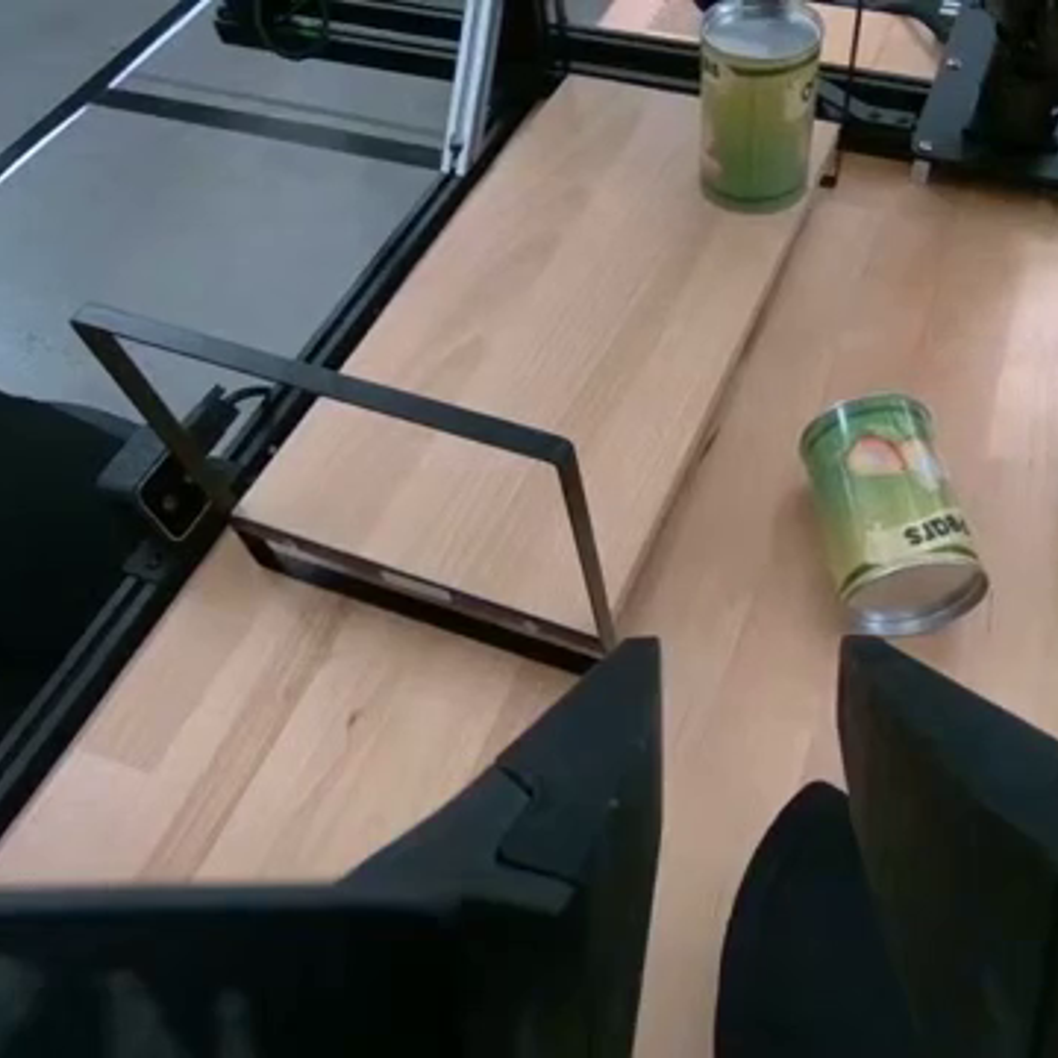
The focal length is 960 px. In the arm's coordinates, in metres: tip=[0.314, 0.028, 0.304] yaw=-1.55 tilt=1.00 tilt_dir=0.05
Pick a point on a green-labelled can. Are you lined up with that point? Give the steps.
Green-labelled can: at (897, 539)
Going straight down, the gripper lands: below the image
Error right in the image ≈ 0.079 m
Error up in the image ≈ 0.196 m
Image right, in the arm's axes = (cos(yaw), sin(yaw)) = (cos(-1.55), sin(-1.55)) = (0.021, -1.000)
Image up, in the arm's axes = (-sin(yaw), cos(yaw)) = (1.000, 0.021)
Move = error right × image right + error up × image up = 0.079 × (0.021, -1.000) + 0.196 × (1.000, 0.021) = (0.198, -0.075) m
Goal = tip + move = (0.314, 0.028) + (0.198, -0.075) = (0.512, -0.047) m
Distance to move = √(0.198² + (-0.075)²) = 0.212 m
Lined up (within 0.02 m)? 0.212 ≥ 0.02, so no
